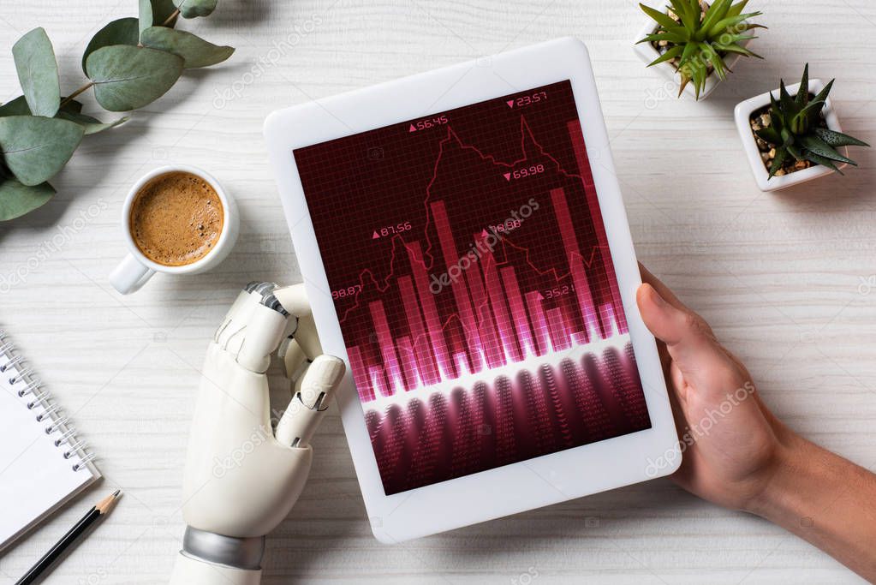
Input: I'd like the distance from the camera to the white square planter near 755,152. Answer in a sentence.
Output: The white square planter near 755,152 lies at roughly 18.8 inches from the camera.
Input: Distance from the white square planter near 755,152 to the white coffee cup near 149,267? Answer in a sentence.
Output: Measured point to point, the white coffee cup near 149,267 and the white square planter near 755,152 are 13.9 inches apart.
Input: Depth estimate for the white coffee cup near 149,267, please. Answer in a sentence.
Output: Measured from the camera, the white coffee cup near 149,267 is 18.3 inches away.
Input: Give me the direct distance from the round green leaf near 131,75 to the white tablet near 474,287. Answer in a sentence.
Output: The estimated distance from the white tablet near 474,287 to the round green leaf near 131,75 is 9.5 inches.
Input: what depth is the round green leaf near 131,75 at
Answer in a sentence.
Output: Judging by eye, the round green leaf near 131,75 is 19.1 inches from the camera.
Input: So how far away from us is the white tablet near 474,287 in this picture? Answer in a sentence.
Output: The depth of the white tablet near 474,287 is 16.8 inches.
